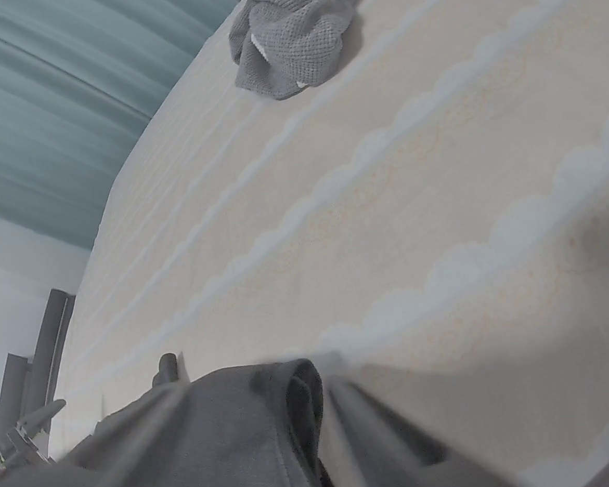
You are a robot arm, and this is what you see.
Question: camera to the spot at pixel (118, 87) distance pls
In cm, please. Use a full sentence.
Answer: The distance between the lens and the spot at pixel (118, 87) is 107.8 cm.

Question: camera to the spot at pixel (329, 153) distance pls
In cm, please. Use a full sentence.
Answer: The distance between the lens and the spot at pixel (329, 153) is 15.9 cm.

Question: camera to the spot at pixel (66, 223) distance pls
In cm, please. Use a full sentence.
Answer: The distance between the lens and the spot at pixel (66, 223) is 170.5 cm.

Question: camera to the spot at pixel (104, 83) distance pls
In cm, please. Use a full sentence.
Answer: The distance between the lens and the spot at pixel (104, 83) is 103.6 cm.

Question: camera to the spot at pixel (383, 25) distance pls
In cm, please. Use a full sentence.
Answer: The distance between the lens and the spot at pixel (383, 25) is 16.8 cm.

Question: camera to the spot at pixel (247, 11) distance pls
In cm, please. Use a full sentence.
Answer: The distance between the lens and the spot at pixel (247, 11) is 24.4 cm.

